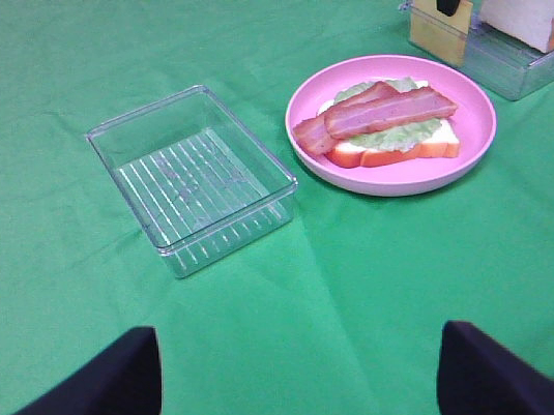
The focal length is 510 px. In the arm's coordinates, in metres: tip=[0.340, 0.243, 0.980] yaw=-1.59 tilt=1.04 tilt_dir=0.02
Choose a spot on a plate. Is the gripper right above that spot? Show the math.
Plate: at (413, 176)
Spot straight below the gripper: below the image
Offset right in the image ≈ 0.102 m
Offset up in the image ≈ 0.300 m
Image right, in the arm's axes = (cos(yaw), sin(yaw)) = (cos(-1.59), sin(-1.59)) = (-0.019, -1.000)
Image up, in the arm's axes = (-sin(yaw), cos(yaw)) = (1.000, -0.019)
Move = offset right · image right + offset up · image up = 0.102 · (-0.019, -1.000) + 0.300 · (1.000, -0.019) = (0.298, -0.108) m
New position = tip + move = (0.340, 0.243) + (0.298, -0.108) = (0.638, 0.135) m
Length of the move = √(0.298² + (-0.108)²) = 0.317 m
Lined up (within 0.02 m)? 0.317 ≥ 0.02, so no
